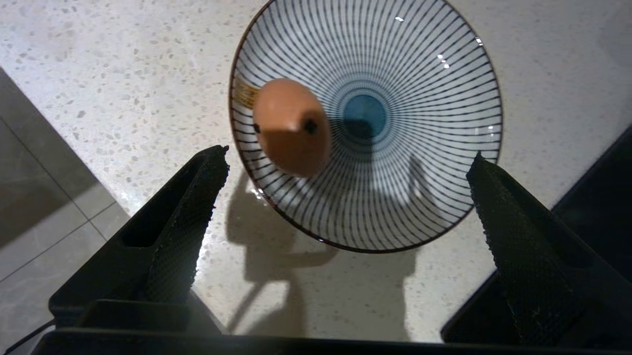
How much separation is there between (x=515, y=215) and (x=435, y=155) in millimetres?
134

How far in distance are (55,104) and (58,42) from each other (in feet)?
0.119

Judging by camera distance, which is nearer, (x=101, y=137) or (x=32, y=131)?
(x=101, y=137)

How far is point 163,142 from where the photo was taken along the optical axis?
19.3 centimetres

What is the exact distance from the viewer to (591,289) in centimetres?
6.9

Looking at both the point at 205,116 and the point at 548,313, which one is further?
the point at 205,116

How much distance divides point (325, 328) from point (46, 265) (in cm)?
102.8

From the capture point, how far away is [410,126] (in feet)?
0.721

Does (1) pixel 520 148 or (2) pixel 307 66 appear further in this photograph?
(1) pixel 520 148

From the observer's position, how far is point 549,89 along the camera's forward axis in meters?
0.260

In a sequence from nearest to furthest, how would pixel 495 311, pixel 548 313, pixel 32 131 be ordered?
1. pixel 548 313
2. pixel 495 311
3. pixel 32 131

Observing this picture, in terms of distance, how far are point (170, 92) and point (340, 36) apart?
113 mm

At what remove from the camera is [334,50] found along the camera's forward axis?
0.209 metres

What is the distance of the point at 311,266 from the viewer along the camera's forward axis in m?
0.209

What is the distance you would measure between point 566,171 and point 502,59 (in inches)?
4.18

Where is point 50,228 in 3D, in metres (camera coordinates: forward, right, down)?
(0.891, -0.756, 0.145)

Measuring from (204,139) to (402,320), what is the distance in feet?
0.595

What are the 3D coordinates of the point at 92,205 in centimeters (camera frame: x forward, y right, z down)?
(92.0, -65.5, 8.5)

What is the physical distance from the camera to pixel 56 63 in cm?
18.2

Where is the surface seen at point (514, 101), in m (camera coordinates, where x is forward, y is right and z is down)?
(0.251, 0.157, -0.060)

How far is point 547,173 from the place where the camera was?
25.5 centimetres

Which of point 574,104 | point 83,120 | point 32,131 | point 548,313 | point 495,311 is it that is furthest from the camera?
point 32,131

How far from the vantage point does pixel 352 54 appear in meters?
0.213
